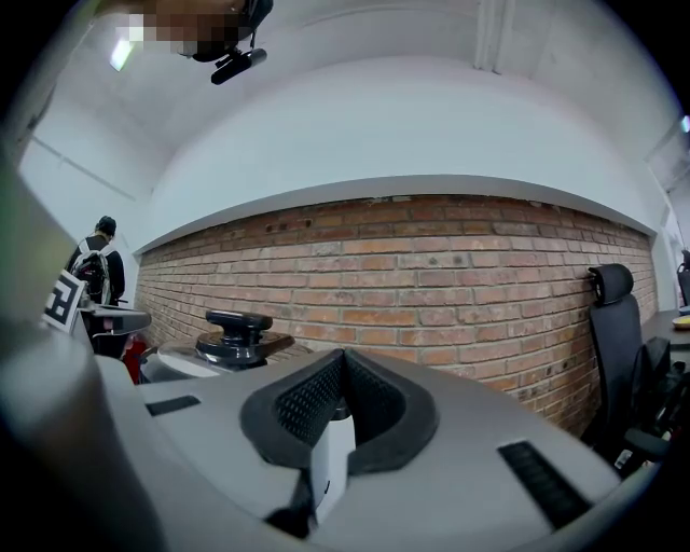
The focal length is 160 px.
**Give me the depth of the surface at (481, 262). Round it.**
43 cm.

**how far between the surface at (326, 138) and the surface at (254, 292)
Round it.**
64 cm.

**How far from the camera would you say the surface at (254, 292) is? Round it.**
60 cm.

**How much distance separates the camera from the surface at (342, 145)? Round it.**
47 cm.

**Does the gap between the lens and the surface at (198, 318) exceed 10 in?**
Yes.

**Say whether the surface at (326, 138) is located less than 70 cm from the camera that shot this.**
Yes.

